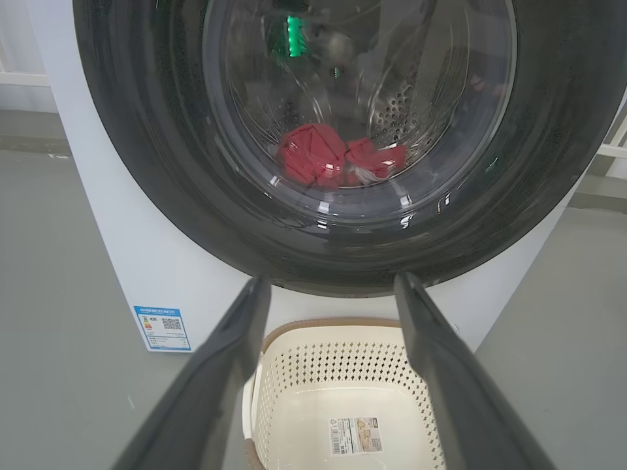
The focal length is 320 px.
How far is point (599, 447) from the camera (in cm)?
49.8
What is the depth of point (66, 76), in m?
0.293
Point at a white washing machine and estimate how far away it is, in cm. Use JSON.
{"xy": [327, 144], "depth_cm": 43.4}
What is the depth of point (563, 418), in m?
0.534
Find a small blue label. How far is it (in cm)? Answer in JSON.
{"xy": [162, 322], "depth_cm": 49.9}
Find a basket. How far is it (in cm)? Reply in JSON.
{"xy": [336, 400], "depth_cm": 50.7}
